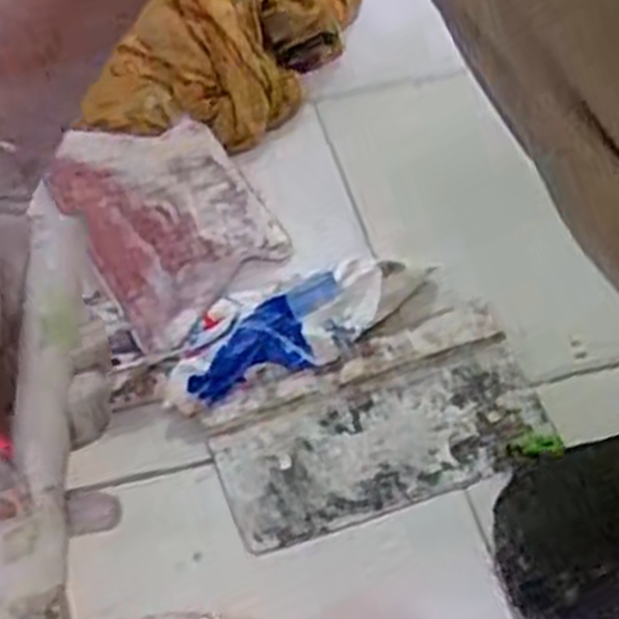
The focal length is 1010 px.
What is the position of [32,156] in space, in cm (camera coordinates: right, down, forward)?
(-10.0, -5.5, 36.5)

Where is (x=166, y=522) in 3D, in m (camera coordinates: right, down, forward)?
(-0.080, 0.119, 0.564)

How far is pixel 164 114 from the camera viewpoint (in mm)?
752

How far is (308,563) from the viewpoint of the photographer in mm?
555

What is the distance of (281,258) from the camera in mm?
680

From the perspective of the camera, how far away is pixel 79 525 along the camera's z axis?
15.54 inches

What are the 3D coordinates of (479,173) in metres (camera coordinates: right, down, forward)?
(0.148, -0.119, 0.887)

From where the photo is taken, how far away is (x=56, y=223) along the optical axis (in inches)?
14.95

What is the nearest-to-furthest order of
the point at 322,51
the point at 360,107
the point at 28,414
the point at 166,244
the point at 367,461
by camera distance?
1. the point at 28,414
2. the point at 367,461
3. the point at 166,244
4. the point at 322,51
5. the point at 360,107

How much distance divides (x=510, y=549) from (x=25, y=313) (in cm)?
29.4

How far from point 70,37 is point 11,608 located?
213 mm

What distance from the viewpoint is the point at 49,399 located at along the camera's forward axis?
0.377 metres

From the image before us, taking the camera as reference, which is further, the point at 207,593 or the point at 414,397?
the point at 414,397

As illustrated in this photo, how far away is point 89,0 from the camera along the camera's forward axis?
0.360 meters

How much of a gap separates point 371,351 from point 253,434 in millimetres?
90

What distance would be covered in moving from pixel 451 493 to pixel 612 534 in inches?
3.62

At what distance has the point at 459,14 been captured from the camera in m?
0.384

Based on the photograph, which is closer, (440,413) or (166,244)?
(440,413)

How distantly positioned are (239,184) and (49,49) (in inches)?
14.57

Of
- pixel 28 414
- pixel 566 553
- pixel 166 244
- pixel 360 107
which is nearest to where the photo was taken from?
pixel 28 414

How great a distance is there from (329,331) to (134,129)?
9.38 inches

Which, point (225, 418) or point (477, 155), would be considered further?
point (477, 155)

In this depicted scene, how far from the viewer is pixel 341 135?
0.896 meters
